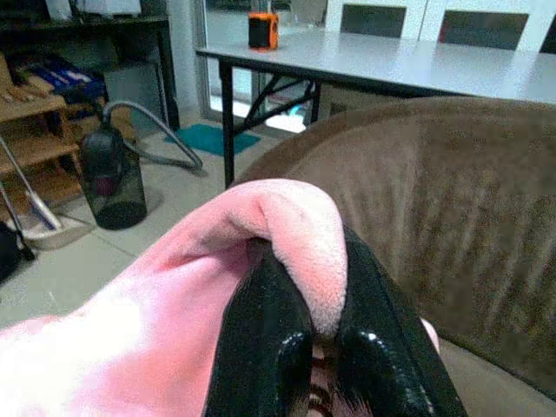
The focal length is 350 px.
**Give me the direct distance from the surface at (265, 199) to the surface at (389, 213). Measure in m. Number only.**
0.492

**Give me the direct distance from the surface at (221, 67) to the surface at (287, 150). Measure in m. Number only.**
0.501

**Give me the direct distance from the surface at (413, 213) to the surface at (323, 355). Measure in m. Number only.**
0.515

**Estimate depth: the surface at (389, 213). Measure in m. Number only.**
0.541

